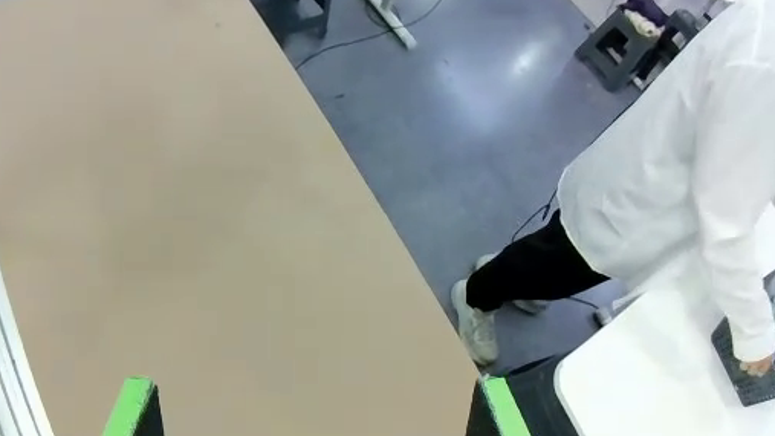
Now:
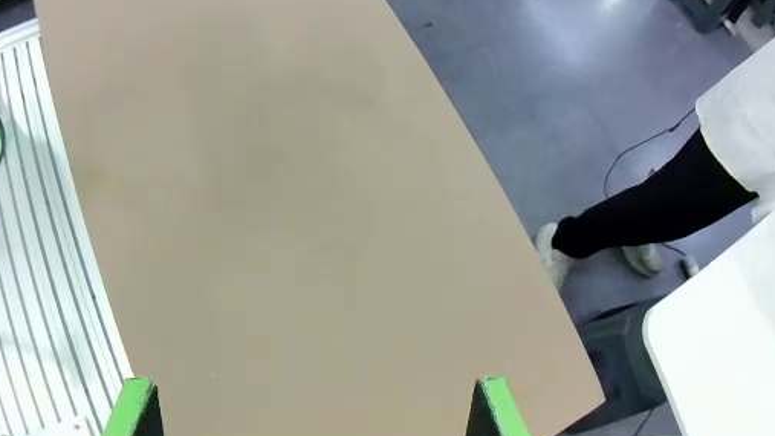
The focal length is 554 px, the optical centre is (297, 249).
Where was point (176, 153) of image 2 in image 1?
[95, 224]
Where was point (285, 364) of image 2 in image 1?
[204, 429]
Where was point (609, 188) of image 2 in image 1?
hidden
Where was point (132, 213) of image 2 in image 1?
[53, 282]
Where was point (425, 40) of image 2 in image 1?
[338, 110]
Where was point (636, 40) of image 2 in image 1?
[545, 103]
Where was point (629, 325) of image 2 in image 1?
[542, 378]
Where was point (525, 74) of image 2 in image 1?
[435, 140]
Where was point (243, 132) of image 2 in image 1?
[160, 204]
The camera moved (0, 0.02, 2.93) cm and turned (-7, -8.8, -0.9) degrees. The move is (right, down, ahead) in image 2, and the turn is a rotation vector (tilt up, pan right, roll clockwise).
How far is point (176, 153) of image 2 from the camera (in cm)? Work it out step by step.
In image 1: (95, 224)
Lens distortion: too large to triangulate
Depth ≈ 79.3 cm
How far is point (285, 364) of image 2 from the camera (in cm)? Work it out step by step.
In image 1: (204, 429)
Lens distortion: too large to triangulate
Depth ≈ 70.4 cm
